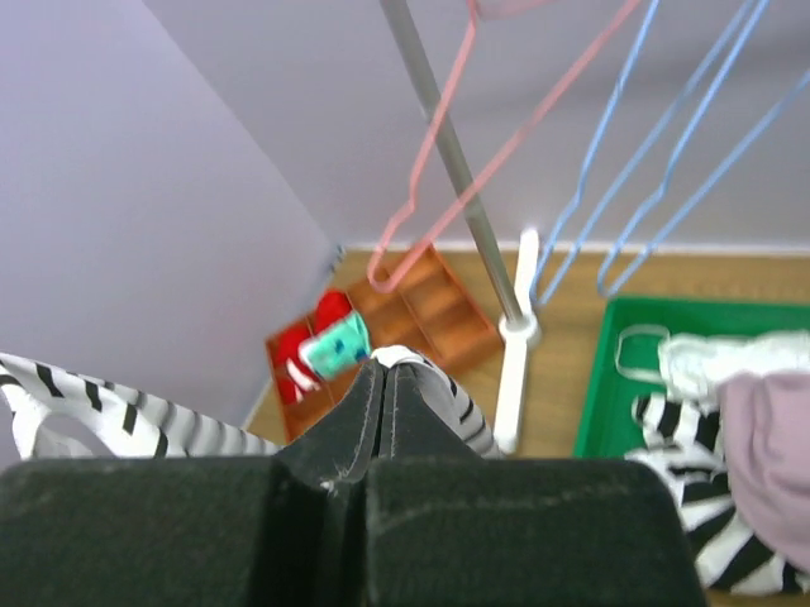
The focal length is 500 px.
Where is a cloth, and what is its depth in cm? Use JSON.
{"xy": [763, 410], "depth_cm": 41.3}
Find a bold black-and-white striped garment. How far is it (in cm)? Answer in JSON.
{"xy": [681, 430], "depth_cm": 51.0}
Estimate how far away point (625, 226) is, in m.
0.726
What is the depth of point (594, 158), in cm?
65.8
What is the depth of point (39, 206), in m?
0.627
